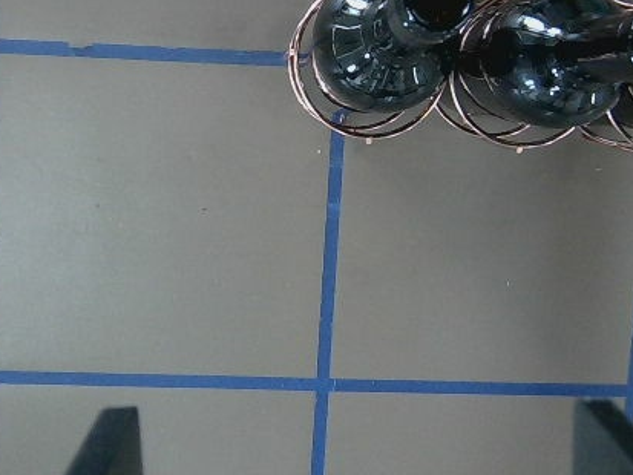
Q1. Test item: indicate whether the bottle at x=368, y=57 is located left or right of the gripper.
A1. right

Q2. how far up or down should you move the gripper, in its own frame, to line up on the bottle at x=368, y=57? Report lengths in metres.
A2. up 0.09m

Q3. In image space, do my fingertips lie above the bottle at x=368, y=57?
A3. no

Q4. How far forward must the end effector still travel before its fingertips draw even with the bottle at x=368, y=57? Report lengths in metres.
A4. approx. 0.17m

